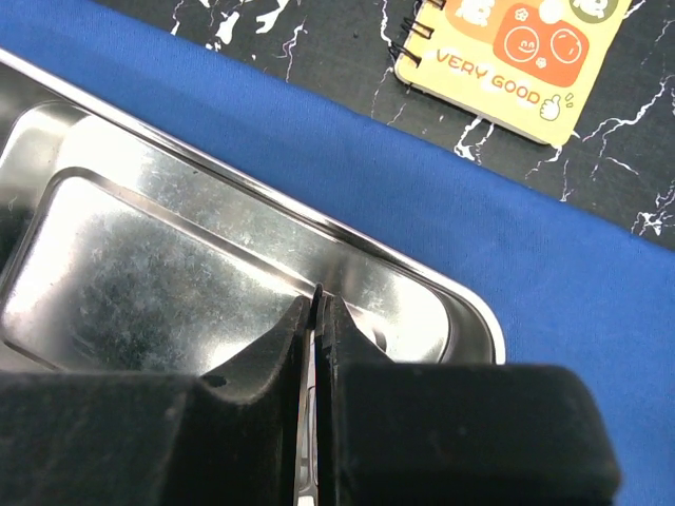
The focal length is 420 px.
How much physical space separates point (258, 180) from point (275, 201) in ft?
0.038

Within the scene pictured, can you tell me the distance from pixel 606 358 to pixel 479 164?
0.104m

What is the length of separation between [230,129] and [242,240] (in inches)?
1.97

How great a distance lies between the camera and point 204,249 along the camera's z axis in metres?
0.191

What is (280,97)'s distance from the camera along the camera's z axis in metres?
0.182

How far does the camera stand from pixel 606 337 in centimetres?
18.3

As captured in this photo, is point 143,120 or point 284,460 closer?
point 284,460

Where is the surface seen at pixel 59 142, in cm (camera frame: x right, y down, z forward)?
(-12.8, -5.2, 18.9)

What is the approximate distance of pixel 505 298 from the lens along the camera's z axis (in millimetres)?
184

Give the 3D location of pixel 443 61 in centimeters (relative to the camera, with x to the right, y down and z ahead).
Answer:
(4.4, -8.2, 17.4)

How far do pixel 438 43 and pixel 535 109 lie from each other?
50 millimetres

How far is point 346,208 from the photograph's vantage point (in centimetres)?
18.5

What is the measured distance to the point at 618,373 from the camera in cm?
18.4

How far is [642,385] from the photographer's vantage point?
0.604 ft

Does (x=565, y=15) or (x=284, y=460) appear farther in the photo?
(x=565, y=15)

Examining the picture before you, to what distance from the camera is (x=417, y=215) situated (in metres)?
0.184

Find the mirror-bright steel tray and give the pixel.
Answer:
(158,274)

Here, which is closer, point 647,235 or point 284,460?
point 284,460
